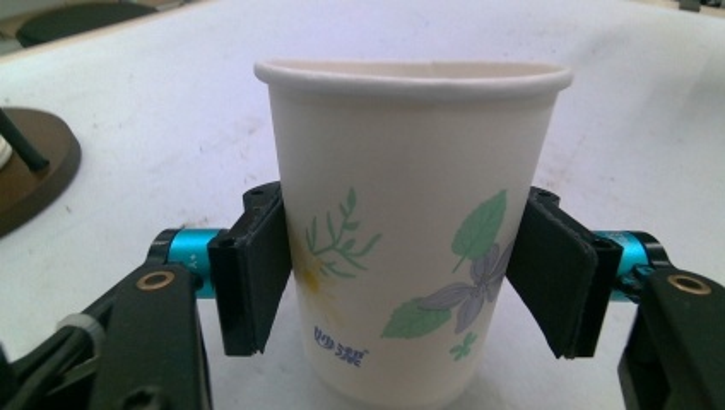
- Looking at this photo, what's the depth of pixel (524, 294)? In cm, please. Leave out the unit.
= 8.7
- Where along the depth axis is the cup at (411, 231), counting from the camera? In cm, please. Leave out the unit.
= 6.9
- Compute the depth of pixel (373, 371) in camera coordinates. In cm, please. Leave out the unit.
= 8.6
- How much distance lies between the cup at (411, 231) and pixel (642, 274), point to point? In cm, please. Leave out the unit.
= 4.6
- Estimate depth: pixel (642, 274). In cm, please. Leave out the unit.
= 7.1
